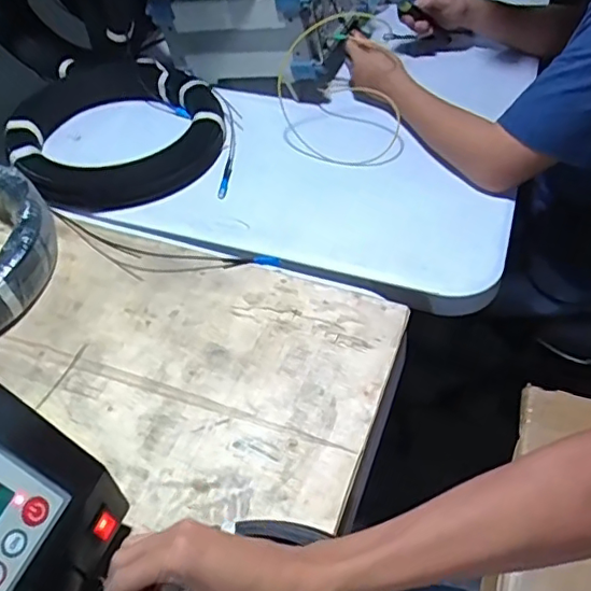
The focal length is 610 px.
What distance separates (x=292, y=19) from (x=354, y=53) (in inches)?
4.89

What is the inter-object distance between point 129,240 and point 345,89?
47.0 centimetres

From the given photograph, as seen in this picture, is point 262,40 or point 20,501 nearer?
point 20,501

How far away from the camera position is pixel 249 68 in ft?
3.398

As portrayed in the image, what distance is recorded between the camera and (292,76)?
40.17 inches

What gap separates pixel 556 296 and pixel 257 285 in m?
0.565

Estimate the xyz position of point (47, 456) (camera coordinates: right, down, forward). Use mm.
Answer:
(-181, 118, 453)

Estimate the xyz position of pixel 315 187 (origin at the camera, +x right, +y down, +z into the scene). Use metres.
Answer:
(0.032, -0.166, 0.934)

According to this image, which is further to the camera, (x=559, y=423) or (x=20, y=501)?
(x=559, y=423)

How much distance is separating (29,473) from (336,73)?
821 mm

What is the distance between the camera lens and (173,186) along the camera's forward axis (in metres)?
0.936

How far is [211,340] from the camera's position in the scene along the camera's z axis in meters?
0.692

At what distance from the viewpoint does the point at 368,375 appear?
0.652 metres

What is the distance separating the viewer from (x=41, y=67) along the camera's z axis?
3.922ft

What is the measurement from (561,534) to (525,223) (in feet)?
2.112

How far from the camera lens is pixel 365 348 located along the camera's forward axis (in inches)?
26.72

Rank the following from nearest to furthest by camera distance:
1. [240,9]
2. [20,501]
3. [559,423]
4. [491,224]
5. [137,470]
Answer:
[20,501], [137,470], [559,423], [491,224], [240,9]

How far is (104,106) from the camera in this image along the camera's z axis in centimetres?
102.6

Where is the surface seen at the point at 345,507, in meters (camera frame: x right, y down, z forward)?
(0.046, 0.196, 0.568)

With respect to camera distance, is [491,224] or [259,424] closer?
[259,424]

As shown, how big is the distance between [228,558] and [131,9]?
937 millimetres

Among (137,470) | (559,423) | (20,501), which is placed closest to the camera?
(20,501)

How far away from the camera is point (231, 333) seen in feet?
2.295
